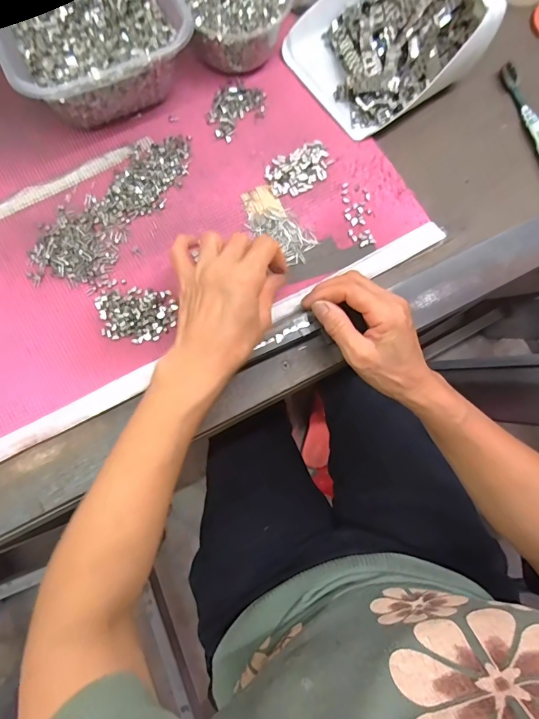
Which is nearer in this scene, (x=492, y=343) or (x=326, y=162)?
(x=326, y=162)

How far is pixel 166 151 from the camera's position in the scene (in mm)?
422

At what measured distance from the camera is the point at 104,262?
396 mm

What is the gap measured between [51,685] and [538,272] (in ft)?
4.645

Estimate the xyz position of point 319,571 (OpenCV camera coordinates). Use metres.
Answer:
(0.051, 0.222, 0.433)

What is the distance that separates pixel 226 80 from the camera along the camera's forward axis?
0.448m

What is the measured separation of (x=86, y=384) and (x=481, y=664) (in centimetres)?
35.6

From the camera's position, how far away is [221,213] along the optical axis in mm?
417

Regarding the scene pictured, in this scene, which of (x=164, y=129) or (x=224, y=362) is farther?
(x=164, y=129)

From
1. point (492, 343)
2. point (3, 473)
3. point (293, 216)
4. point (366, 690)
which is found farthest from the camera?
point (492, 343)

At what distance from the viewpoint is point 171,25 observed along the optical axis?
15.24 inches

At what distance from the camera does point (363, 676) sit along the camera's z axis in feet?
0.834

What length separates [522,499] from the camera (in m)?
0.356

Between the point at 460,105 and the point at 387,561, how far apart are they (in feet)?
1.653

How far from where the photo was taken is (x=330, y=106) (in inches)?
17.82

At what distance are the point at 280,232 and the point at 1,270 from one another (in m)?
0.274

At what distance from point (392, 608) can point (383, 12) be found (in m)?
0.568

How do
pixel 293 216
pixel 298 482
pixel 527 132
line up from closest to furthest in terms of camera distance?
1. pixel 293 216
2. pixel 527 132
3. pixel 298 482

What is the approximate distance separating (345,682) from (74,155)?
19.96 inches

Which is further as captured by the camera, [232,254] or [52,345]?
[52,345]

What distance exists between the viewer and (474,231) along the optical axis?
43.6cm

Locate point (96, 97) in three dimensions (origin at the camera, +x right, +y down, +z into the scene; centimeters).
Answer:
(-16.4, -24.7, 38.4)

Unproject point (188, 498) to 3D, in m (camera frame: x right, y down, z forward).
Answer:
(-0.202, 0.342, 1.003)
